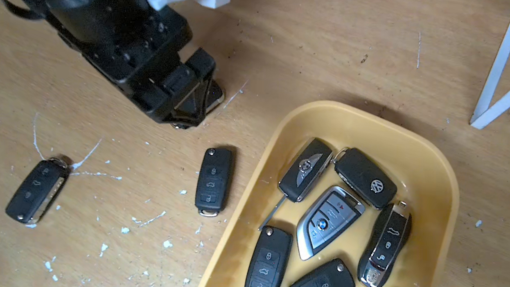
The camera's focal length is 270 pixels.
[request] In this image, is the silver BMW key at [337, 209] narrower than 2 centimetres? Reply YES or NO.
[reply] NO
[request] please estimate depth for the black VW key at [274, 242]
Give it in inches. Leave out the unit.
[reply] 10.6
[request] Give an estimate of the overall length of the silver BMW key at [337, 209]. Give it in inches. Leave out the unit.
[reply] 2.9
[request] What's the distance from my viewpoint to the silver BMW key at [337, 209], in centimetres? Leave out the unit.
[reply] 27.7
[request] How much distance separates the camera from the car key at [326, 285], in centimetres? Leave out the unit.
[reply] 25.5
